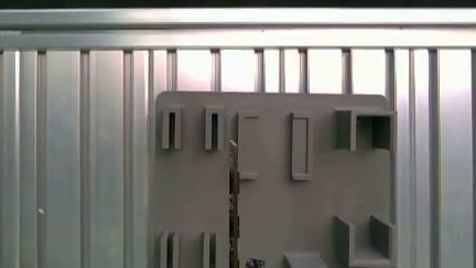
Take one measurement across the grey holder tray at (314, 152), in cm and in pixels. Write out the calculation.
Actual span ~ 21.3 cm
Edges: (151, 209), (390, 213)
Span in the image = sqrt((390 - 151)**2 + (213 - 209)**2) = 239 px
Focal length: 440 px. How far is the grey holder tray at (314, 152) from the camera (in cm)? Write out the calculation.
Distance from the camera = focal length * actual span / span in the image = 440 * 21.3 / 239 = 39.2 cm
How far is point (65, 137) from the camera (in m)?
0.40
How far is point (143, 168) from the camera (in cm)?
39.4
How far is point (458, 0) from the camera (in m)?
1.20
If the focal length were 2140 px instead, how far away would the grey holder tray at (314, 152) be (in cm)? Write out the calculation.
Distance from the camera = focal length * actual span / span in the image = 2140 * 21.3 / 239 = 190.7 cm
